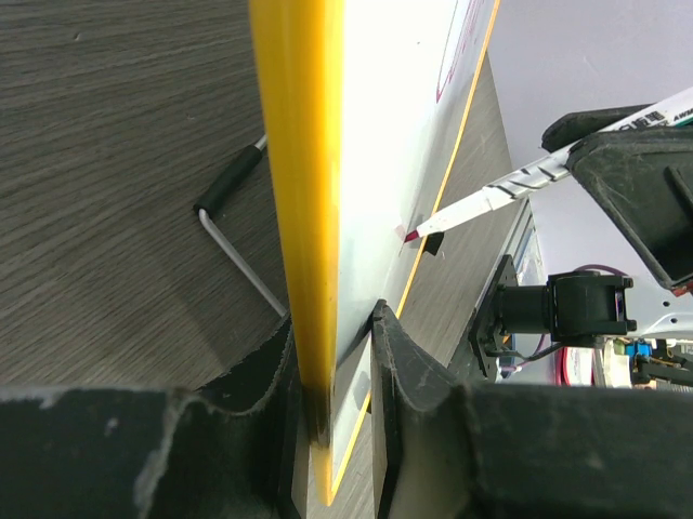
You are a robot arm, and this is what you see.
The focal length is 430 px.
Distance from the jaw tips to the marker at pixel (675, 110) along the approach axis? Roughly 5 centimeters.
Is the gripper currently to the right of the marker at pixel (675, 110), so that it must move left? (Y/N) N.
